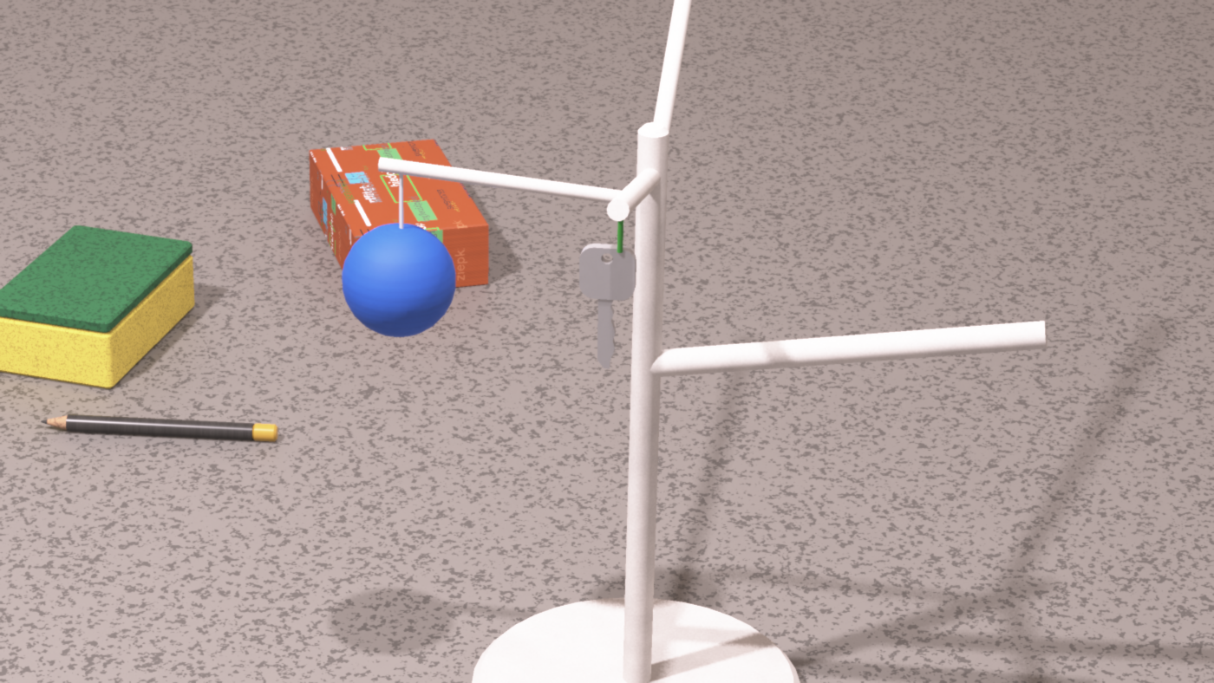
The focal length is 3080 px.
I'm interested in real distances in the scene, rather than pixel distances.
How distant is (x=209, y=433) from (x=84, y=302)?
0.338 ft

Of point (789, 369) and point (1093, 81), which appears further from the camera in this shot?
point (1093, 81)

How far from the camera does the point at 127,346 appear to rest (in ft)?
4.830

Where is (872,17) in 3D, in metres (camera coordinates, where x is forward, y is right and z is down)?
(1.960, 0.169, -0.206)

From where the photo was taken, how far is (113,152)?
1730 millimetres

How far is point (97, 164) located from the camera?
1.714 metres

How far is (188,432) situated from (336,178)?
0.239 metres

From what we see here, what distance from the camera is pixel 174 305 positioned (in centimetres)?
152.2

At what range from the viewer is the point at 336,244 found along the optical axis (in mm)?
1601

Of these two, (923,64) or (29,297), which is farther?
(923,64)

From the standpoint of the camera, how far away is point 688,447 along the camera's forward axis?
142.4cm

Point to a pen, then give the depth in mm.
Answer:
[166, 427], 1418 mm

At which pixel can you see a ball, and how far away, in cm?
[399, 280], 113.5 cm

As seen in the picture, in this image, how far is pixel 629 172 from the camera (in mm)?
1720

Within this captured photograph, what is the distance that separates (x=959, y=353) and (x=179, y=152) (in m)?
0.713

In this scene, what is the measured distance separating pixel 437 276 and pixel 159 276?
1.274 feet

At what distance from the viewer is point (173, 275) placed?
1.516 metres

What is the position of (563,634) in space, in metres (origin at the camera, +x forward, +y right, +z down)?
(1.245, -0.018, 0.119)

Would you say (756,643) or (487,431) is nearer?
(756,643)
